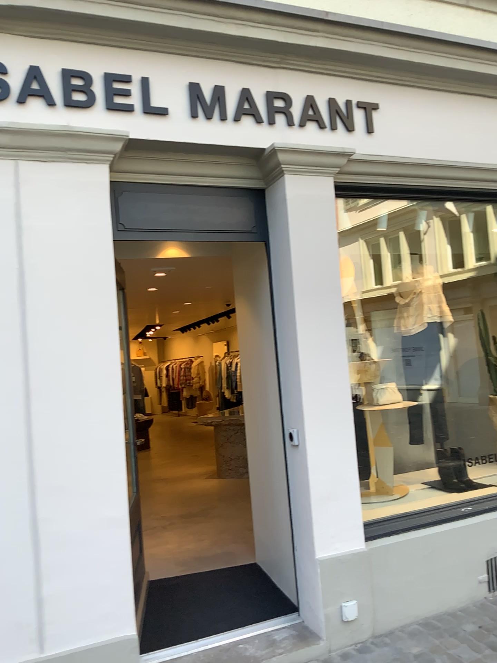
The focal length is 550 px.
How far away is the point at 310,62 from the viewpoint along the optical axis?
307cm

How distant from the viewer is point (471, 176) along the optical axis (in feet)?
11.6

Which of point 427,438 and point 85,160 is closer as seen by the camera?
point 85,160

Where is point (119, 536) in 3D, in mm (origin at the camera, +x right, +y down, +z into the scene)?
(-600, 950, 2537)

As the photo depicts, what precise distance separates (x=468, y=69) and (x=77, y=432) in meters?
3.06

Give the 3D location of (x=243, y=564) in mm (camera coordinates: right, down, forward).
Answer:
(-44, 1663, 3902)

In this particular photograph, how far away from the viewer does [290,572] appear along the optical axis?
10.4 ft

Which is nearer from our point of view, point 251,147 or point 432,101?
point 251,147

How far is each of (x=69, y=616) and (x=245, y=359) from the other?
1.77 metres

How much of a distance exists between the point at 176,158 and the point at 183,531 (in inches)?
127

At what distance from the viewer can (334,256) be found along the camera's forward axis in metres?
3.13

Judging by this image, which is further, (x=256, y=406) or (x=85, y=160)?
(x=256, y=406)

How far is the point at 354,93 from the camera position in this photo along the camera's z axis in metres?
3.22

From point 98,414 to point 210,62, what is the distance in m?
1.89

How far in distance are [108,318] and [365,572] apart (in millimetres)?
1907

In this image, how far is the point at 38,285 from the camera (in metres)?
2.49

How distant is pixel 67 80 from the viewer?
8.56 feet

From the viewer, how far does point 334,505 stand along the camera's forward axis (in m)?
2.96

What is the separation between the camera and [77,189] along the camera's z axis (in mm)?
2588

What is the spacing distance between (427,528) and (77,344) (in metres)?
2.22

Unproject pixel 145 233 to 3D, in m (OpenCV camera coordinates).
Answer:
(-0.56, -0.52, 2.97)

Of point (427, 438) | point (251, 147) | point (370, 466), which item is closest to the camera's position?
point (251, 147)

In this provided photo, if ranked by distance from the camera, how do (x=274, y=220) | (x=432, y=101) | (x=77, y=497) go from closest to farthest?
(x=77, y=497) → (x=274, y=220) → (x=432, y=101)
